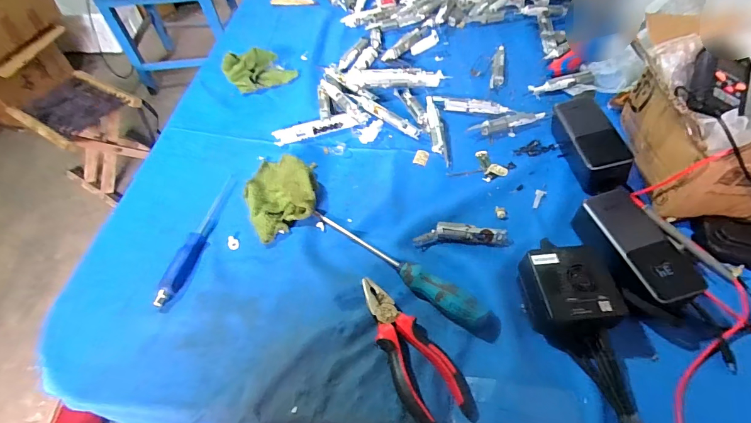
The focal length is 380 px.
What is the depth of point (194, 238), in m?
0.453
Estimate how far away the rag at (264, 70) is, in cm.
64.3
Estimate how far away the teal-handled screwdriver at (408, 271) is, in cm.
42.0
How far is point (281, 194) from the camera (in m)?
0.473
